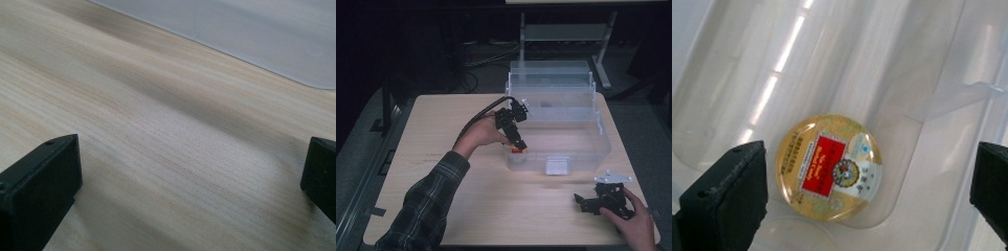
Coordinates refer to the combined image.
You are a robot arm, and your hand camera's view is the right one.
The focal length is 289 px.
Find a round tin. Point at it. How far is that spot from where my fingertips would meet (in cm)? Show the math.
Where the fingertips would meet: pixel (870, 157), depth ≈ 11.2 cm
Round tin: pixel (829, 168), depth ≈ 18.6 cm
Ahead = object depth − fingertip depth = 18.6 − 11.2 = 7.4 cm
Right of the fingertips ≈ -2.0 cm
Down from the fingertips ≈ 1.1 cm
Distance = √(ahead² + right² + down²) = √(7.4² + (-2.0)² + 1.1²) = 7.7 cm
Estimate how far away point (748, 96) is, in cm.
21.7
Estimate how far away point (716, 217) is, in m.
0.065
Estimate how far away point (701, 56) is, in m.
0.218
